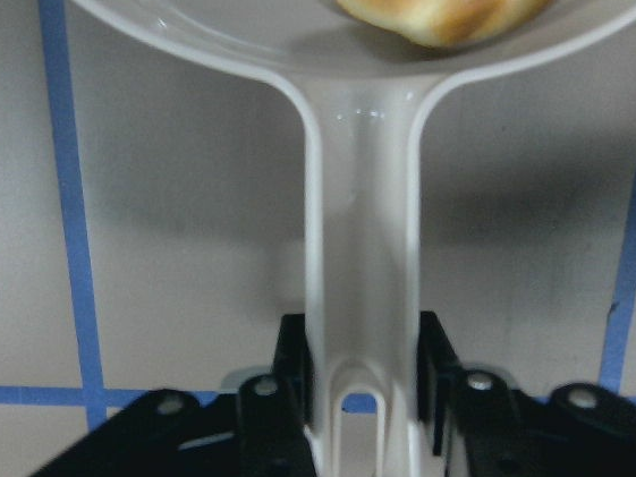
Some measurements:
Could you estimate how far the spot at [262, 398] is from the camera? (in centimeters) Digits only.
10.5
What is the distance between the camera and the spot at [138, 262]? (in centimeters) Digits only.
22.4
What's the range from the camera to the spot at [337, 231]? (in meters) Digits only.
0.152
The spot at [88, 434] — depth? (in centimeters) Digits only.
9.5
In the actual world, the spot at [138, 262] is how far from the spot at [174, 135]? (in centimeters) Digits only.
5.6
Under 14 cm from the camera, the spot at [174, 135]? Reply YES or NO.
NO
